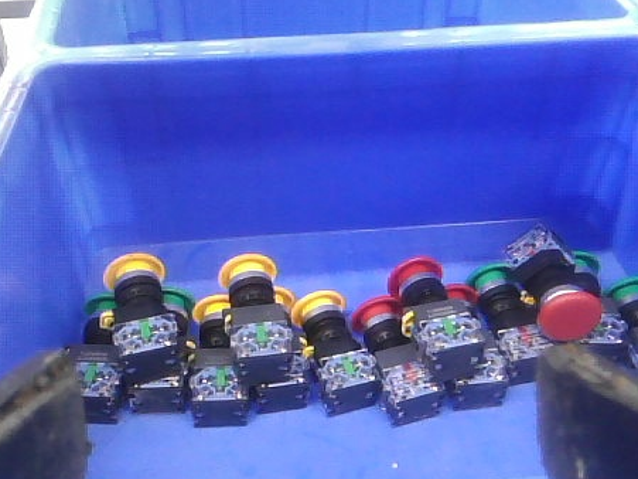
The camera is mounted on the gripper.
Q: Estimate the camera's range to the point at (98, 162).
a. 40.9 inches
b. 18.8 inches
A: b
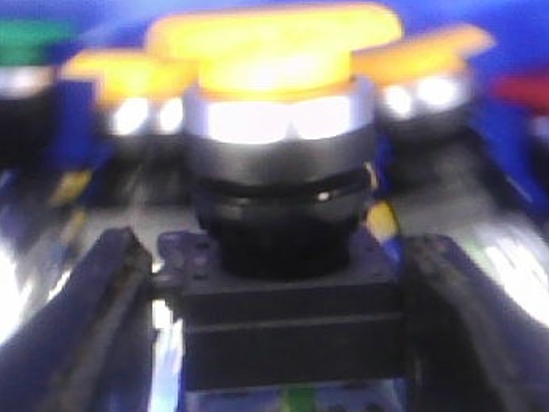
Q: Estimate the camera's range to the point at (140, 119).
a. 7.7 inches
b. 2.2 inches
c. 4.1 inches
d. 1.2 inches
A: a
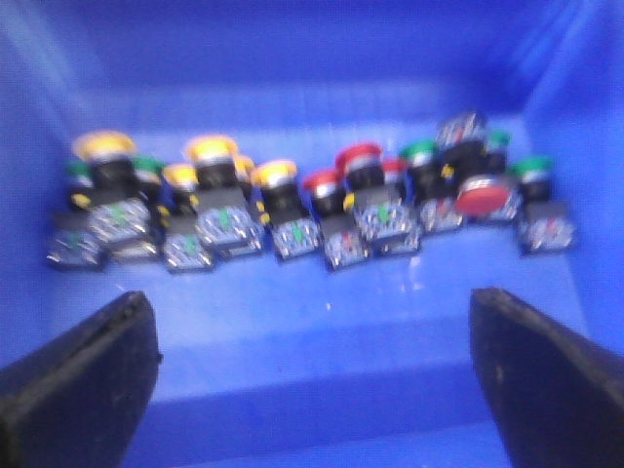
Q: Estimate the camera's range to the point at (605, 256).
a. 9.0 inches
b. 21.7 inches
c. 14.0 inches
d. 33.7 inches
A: c
